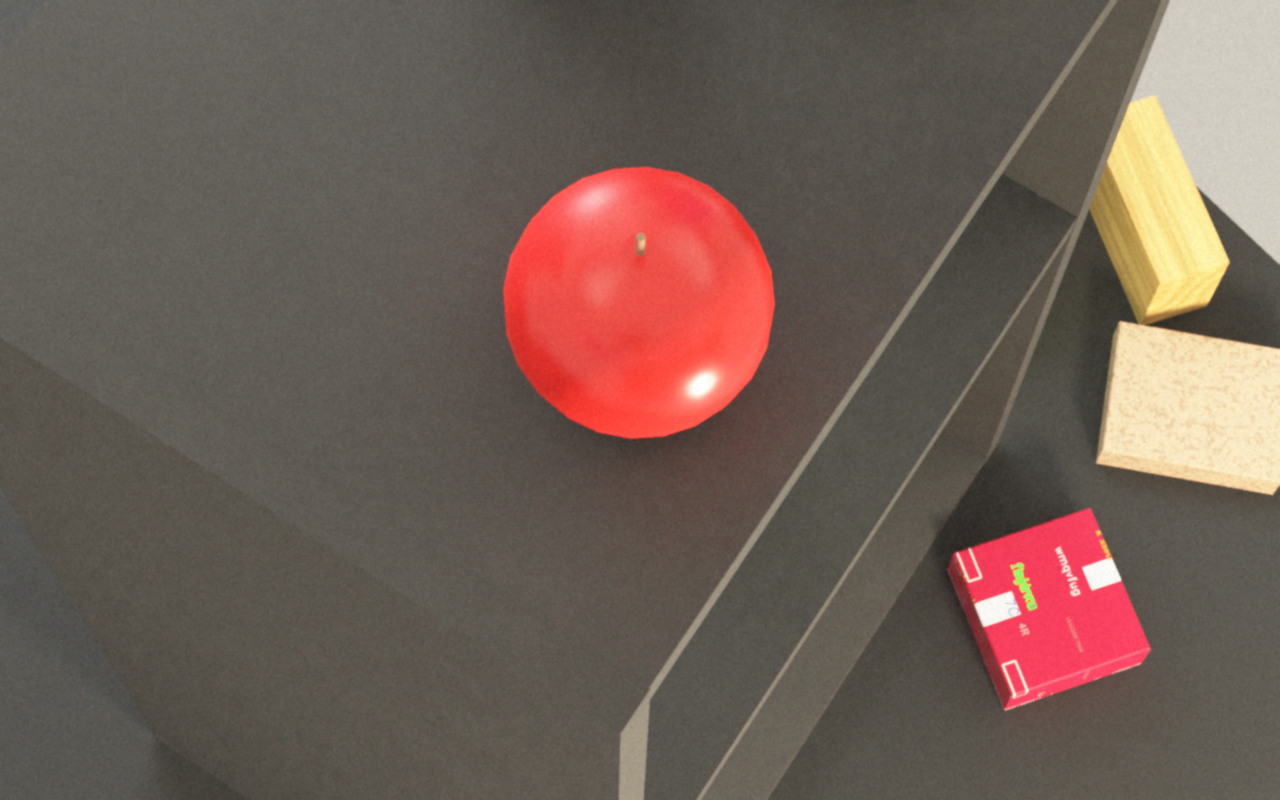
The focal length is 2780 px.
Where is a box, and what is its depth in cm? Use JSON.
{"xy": [1047, 608], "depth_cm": 141.0}
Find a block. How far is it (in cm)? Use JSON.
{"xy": [1156, 220], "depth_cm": 145.5}
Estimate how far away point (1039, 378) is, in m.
1.486
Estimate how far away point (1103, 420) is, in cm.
146.9
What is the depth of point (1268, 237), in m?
2.376
